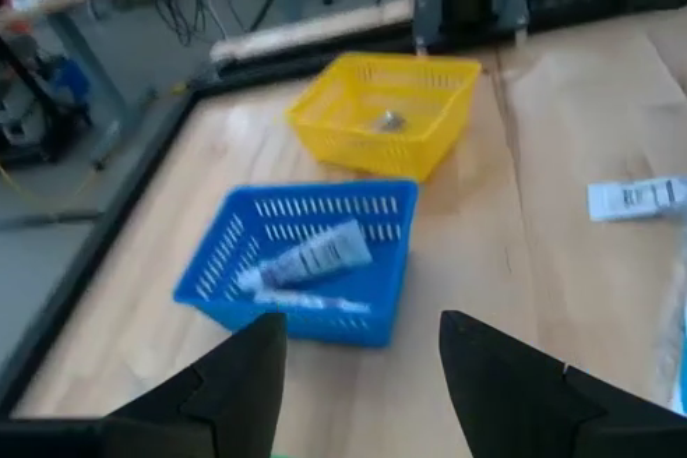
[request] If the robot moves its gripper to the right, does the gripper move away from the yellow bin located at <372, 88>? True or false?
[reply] False.
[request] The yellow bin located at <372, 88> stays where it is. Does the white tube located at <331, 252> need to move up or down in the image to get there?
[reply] Up.
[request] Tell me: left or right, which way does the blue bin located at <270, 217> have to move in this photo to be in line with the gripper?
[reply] Right.
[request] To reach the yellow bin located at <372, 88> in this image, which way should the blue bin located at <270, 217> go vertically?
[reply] Up.
